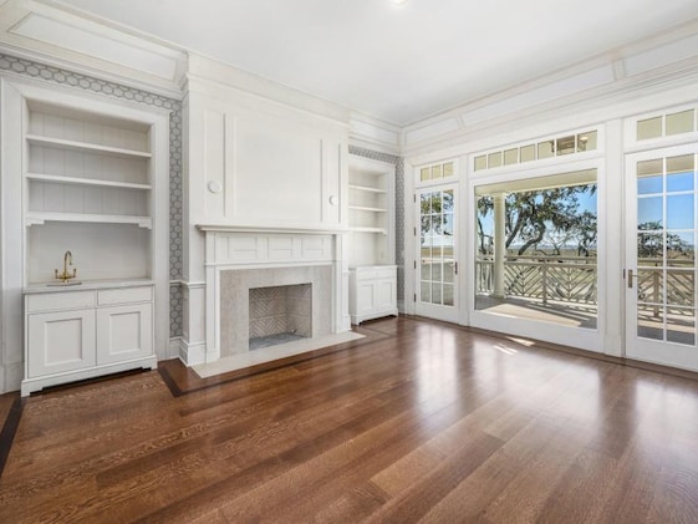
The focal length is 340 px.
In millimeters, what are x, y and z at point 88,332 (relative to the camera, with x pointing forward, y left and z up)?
(3112, 2317, -634)

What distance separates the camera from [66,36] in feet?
10.0

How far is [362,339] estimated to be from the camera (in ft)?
14.6

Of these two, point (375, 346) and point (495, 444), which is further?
point (375, 346)

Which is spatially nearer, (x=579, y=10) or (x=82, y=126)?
(x=579, y=10)

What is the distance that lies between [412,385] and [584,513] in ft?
5.05

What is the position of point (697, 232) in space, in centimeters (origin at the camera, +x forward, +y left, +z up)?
(312, -328, 28)

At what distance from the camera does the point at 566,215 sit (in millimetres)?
6253

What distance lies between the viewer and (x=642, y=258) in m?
3.43

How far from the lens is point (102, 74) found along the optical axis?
3.31 meters

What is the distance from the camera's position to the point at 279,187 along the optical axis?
414 cm

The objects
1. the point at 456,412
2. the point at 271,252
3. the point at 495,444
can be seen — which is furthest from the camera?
the point at 271,252

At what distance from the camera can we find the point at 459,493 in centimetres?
167

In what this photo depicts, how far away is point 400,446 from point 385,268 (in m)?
3.70

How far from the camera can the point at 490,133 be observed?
458cm

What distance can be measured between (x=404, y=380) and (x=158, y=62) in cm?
394

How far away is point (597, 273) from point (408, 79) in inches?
123

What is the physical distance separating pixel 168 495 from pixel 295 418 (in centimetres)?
90

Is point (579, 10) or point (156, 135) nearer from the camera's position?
point (579, 10)

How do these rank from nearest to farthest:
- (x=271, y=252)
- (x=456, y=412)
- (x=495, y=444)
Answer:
(x=495, y=444), (x=456, y=412), (x=271, y=252)

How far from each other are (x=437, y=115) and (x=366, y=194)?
1.71 m

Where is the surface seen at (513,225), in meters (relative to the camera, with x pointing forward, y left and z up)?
(6.78, -3.32, 0.72)

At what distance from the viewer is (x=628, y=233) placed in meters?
3.49
